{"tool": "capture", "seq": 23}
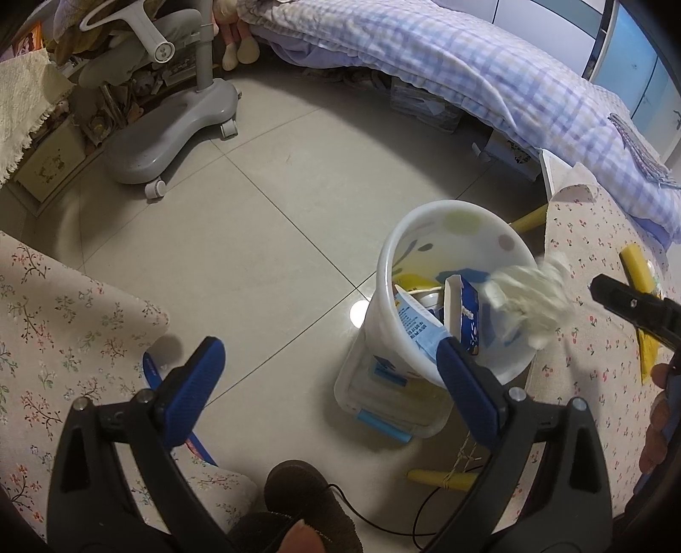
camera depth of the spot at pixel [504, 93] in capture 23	384 mm
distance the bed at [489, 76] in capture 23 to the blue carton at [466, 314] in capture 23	532 mm
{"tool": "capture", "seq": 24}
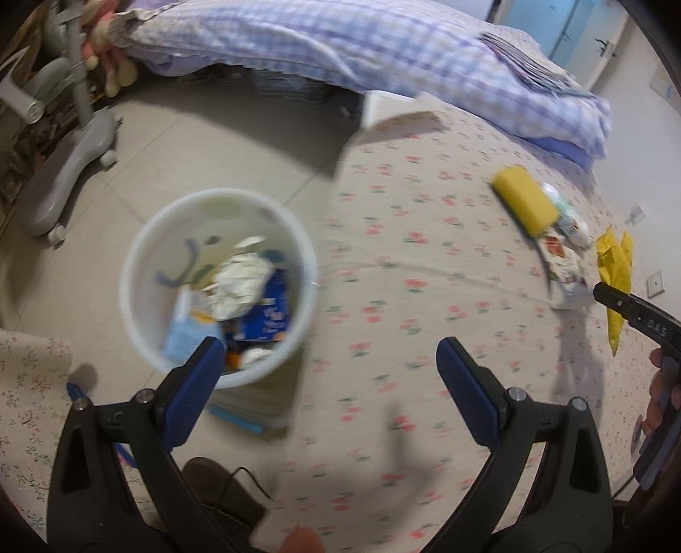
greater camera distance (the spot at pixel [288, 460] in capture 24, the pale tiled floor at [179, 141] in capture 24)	The pale tiled floor at [179, 141] in capture 24
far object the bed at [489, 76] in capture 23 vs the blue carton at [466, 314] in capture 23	The bed
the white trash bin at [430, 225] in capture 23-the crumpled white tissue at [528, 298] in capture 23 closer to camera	The crumpled white tissue
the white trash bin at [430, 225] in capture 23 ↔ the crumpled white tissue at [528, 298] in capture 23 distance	129 mm
